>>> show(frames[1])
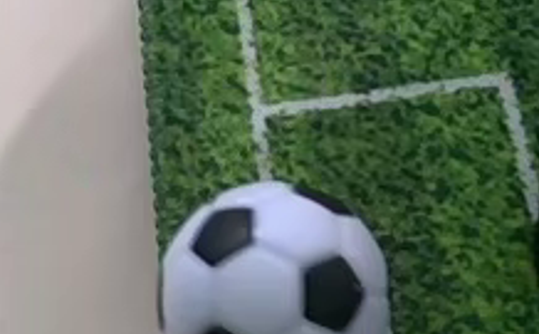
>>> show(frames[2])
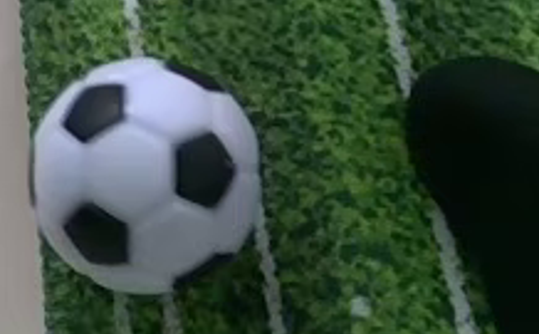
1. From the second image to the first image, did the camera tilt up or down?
up
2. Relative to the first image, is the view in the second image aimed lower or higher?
lower
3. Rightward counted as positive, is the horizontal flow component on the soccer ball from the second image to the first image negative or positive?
positive
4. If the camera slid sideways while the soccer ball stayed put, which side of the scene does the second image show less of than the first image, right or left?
left
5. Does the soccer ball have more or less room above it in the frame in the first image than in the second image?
more
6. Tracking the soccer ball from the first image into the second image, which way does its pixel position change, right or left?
left
